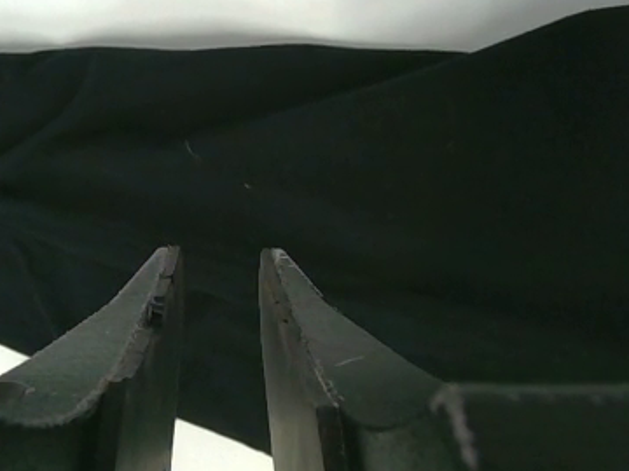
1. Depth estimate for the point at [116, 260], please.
14.1 inches
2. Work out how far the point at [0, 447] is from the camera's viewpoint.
1.6 inches
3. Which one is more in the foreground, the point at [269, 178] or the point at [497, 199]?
the point at [497, 199]
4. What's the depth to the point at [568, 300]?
8.9 inches
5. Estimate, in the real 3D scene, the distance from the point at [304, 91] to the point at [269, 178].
1.5 inches
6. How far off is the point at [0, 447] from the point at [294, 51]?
9.4 inches
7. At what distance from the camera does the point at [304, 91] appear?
10.2 inches
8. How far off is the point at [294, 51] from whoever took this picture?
10.3 inches
